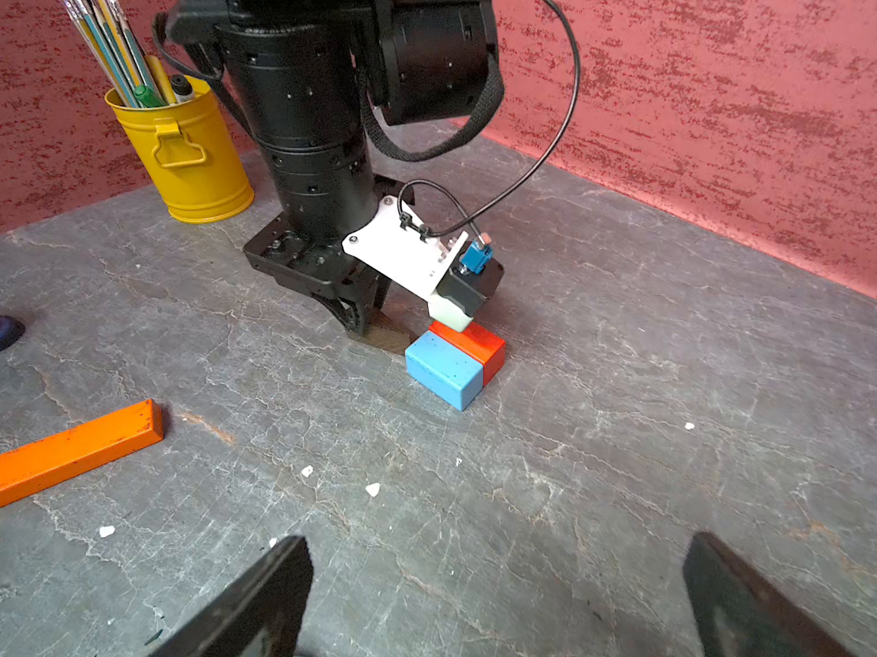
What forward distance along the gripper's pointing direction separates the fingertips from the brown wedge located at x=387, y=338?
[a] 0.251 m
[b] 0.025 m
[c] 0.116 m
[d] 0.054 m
a
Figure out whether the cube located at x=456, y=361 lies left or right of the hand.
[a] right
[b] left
b
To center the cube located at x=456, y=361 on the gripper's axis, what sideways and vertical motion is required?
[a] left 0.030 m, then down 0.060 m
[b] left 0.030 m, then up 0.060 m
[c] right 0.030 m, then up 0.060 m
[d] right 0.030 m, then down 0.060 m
a
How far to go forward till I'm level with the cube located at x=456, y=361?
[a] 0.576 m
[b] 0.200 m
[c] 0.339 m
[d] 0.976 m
b
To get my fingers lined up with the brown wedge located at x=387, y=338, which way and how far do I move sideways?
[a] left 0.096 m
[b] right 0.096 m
a
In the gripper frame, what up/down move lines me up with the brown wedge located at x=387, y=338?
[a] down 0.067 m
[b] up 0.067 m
a
